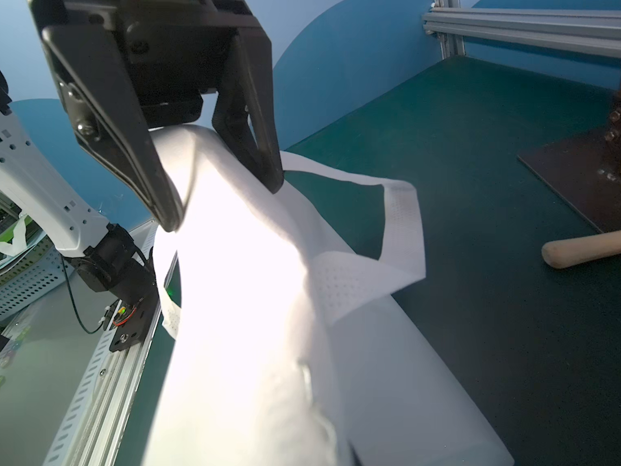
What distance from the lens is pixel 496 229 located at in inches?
12.38

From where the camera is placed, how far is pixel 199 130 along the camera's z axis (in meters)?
0.141

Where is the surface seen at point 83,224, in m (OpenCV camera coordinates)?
(-0.343, -0.013, 0.382)

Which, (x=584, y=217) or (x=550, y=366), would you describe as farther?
(x=584, y=217)

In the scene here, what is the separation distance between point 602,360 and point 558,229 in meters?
0.118

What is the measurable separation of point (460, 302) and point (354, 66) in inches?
22.96

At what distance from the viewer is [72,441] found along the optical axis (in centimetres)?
35.8

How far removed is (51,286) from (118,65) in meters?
0.923

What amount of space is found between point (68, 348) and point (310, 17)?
2.700ft

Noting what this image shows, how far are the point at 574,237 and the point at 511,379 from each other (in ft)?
0.475

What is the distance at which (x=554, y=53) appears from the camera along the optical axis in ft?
1.437

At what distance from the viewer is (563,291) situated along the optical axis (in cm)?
25.3

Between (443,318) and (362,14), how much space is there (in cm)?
63.2

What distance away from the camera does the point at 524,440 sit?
205 millimetres

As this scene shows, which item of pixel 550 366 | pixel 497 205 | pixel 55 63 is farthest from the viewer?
pixel 497 205

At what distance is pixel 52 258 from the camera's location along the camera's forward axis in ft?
2.228

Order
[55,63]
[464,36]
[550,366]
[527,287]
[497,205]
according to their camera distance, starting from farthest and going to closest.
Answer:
[464,36]
[497,205]
[527,287]
[550,366]
[55,63]

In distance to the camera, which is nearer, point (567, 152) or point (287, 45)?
point (567, 152)

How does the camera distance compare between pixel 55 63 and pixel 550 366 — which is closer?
pixel 55 63

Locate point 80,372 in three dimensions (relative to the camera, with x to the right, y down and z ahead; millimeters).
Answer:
(-398, 224, 447)

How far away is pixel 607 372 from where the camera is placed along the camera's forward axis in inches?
8.35

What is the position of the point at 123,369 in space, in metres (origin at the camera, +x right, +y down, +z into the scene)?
(-0.294, 0.199, 0.410)

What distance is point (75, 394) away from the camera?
41.7 centimetres
